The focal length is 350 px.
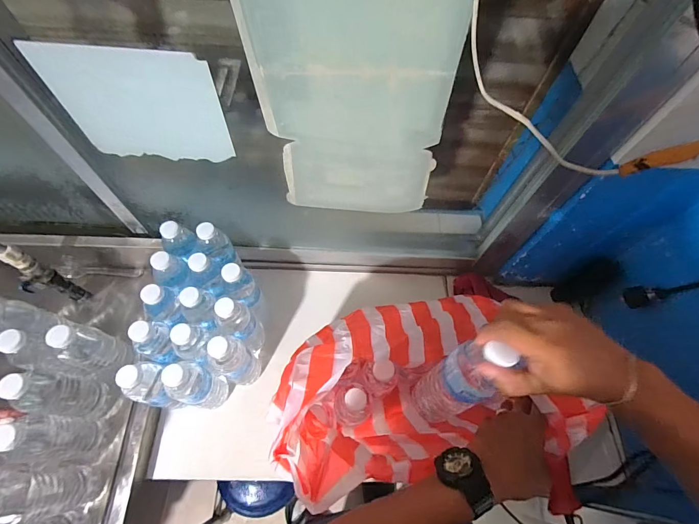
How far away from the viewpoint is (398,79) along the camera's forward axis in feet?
1.33

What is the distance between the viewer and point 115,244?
25.57 inches

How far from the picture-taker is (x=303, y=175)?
55.7 centimetres

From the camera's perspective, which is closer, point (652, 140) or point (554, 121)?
point (652, 140)

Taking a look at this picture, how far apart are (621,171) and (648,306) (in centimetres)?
31.7

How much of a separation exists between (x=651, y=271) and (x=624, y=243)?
0.07 meters

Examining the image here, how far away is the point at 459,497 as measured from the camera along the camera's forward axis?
1.222ft

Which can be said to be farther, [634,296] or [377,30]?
[634,296]

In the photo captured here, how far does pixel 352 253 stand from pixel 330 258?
0.165 ft

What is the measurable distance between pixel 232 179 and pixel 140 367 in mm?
333

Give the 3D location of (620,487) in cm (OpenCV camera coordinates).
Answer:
(48.9, 40.7, 63.3)

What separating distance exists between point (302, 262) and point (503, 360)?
0.53 m

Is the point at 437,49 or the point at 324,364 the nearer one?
the point at 437,49

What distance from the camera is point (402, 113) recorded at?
0.45 meters

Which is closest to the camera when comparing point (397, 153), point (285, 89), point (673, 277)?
point (285, 89)

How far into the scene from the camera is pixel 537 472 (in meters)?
0.41

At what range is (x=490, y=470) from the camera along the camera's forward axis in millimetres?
400

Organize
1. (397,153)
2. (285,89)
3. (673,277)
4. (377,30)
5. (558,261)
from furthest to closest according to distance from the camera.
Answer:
(558,261) > (673,277) > (397,153) > (285,89) > (377,30)

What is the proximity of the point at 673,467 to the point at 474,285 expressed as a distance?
0.46m

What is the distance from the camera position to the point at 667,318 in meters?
0.58

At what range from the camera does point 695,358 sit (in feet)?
1.67

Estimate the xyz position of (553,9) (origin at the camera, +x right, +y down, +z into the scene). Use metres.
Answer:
(0.332, -0.413, 0.573)

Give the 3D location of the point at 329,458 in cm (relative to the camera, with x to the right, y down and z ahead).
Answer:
(-2.6, 25.5, 45.5)
